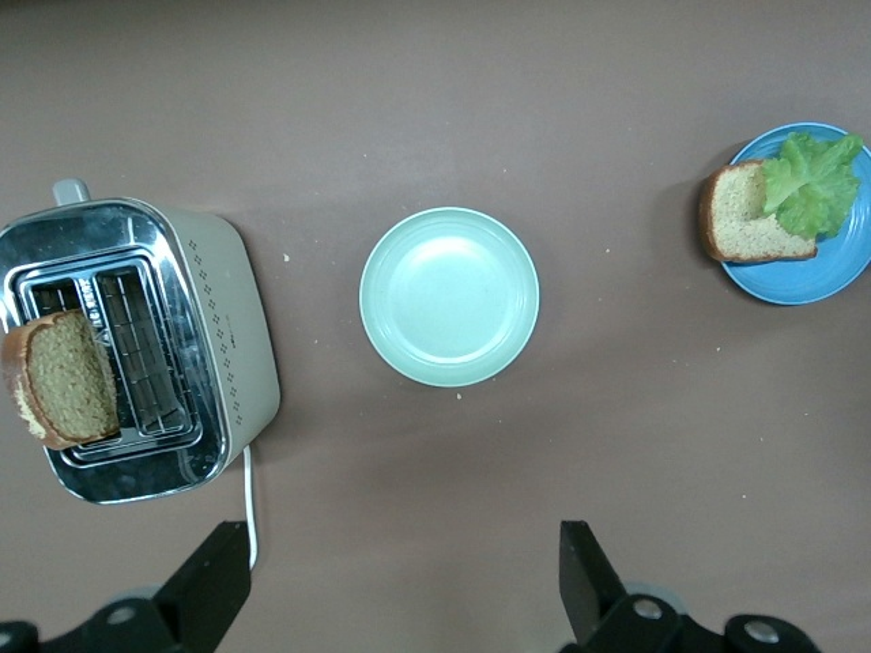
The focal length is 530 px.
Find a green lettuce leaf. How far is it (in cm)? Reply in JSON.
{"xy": [811, 184], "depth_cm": 55.9}
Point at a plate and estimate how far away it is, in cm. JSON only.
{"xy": [449, 285], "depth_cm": 59.8}
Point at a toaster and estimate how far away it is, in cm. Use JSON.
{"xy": [158, 278], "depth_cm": 41.6}
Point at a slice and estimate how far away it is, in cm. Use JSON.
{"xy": [739, 234], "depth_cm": 56.5}
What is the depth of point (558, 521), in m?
0.650
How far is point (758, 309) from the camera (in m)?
0.620
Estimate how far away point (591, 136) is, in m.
0.587
